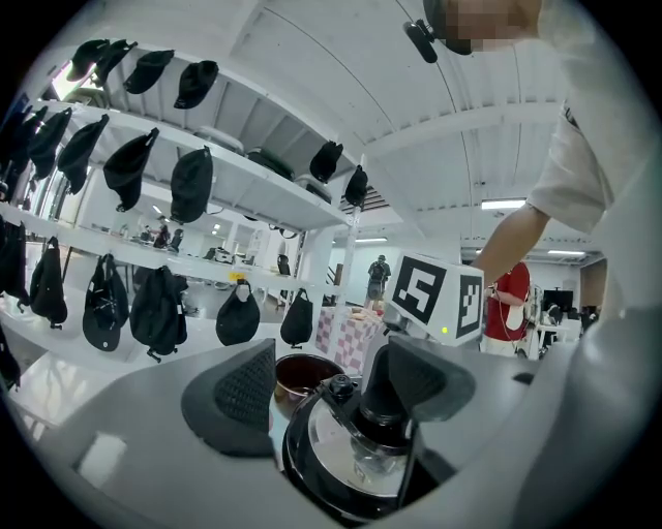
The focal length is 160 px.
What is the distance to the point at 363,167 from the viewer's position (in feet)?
3.23

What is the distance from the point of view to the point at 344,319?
127.1 centimetres

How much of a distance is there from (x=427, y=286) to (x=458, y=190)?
3.20 meters

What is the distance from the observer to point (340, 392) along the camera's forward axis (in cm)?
18.4

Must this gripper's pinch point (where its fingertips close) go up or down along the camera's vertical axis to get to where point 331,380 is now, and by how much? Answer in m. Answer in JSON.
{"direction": "down", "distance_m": 0.125}

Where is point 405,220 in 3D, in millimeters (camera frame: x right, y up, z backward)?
(1644, 972, -3340)

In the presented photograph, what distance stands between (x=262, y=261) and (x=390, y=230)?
4.01 m

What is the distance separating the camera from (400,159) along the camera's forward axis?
1.96 metres

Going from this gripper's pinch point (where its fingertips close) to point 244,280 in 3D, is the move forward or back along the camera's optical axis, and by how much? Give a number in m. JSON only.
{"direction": "forward", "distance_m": 0.410}

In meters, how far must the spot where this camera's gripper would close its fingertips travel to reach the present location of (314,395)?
0.18

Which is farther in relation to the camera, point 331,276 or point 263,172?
point 331,276

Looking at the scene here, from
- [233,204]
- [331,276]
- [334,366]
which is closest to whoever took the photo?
[334,366]

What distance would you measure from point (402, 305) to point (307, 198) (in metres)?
0.69

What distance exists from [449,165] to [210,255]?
6.46 meters

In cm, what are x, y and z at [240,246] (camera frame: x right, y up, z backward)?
(-333.5, 58.6, -507.2)

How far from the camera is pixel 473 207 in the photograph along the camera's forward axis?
238.5cm

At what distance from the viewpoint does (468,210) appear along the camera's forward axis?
2466mm

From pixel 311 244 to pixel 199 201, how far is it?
975mm

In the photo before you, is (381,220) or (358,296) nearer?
(381,220)

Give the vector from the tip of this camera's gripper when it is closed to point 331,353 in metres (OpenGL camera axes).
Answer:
(-0.024, -0.504, -0.765)

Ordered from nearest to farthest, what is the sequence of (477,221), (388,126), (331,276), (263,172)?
(263,172)
(388,126)
(477,221)
(331,276)

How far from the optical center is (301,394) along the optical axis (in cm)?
30.5

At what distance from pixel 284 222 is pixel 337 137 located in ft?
4.02

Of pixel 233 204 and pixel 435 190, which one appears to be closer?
pixel 233 204

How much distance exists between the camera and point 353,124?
1.55 metres

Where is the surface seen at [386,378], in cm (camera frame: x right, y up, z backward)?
(7.4, -16.6, -18.7)

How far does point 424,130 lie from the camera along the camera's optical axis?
4.169 feet
